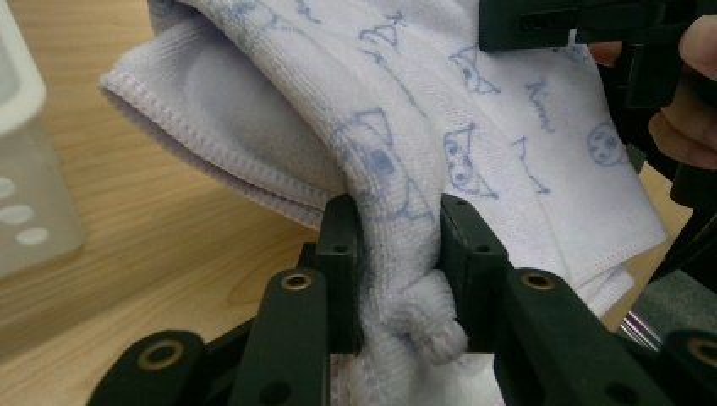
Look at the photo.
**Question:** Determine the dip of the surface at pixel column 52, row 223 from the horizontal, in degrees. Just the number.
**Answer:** 88

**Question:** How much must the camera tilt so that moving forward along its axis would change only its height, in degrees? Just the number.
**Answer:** 41

